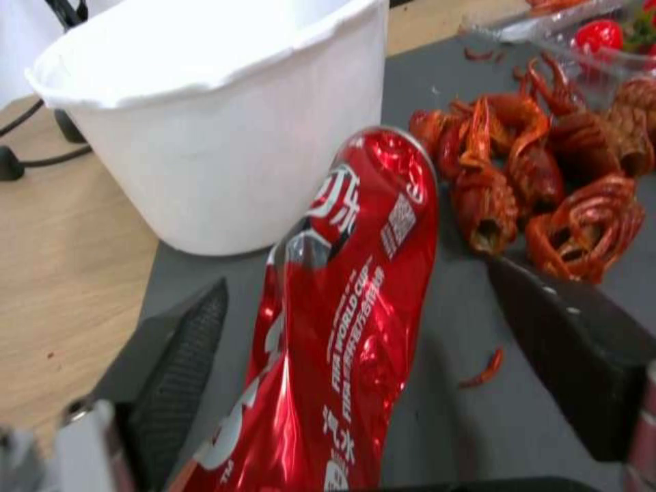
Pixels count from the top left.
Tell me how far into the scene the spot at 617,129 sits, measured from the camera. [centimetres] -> The spot at 617,129 has a depth from the camera of 17.4 cm.
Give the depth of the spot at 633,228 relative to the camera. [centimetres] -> From the viewpoint of this photo, the spot at 633,228 is 14.9 cm away.
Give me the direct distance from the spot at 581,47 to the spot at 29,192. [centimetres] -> The distance separating the spot at 581,47 and the spot at 29,192 is roughly 51.1 cm.
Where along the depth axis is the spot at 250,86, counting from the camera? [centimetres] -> The spot at 250,86 is at a depth of 14.5 cm.
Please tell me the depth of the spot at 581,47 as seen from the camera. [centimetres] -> The spot at 581,47 sits 23.9 cm from the camera.
